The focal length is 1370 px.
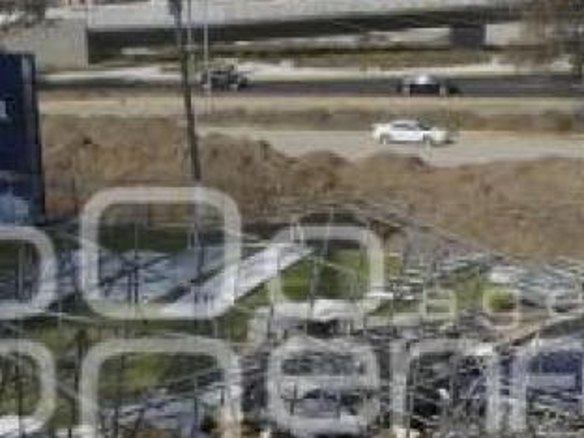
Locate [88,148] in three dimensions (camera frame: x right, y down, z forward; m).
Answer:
(-6.54, -2.24, 46.23)

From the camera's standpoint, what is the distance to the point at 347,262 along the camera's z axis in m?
33.1

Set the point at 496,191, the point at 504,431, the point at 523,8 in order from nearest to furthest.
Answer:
the point at 504,431
the point at 496,191
the point at 523,8

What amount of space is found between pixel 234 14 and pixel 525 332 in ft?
198

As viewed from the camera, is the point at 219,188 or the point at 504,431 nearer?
the point at 504,431

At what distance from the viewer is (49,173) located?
147 feet

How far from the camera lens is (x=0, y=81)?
3033 cm

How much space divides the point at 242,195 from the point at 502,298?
48.4 feet

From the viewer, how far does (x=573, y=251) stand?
1326 inches

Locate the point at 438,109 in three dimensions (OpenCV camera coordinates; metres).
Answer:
(7.03, -5.24, 65.82)

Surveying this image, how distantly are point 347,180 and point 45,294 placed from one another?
2312 cm

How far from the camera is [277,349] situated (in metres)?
18.6

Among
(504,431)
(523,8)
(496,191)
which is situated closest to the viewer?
(504,431)

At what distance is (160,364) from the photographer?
79.9ft

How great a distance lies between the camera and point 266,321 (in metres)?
22.2

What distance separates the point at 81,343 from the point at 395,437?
15.5 ft

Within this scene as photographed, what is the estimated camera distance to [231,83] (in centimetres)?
8107

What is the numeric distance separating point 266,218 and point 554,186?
363 inches

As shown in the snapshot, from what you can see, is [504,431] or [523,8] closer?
[504,431]

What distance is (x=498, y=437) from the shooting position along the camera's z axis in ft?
62.2

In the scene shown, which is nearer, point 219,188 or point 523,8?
point 219,188

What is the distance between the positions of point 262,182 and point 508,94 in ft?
118

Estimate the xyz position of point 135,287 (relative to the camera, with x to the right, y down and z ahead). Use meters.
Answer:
(-2.18, 0.98, 19.75)
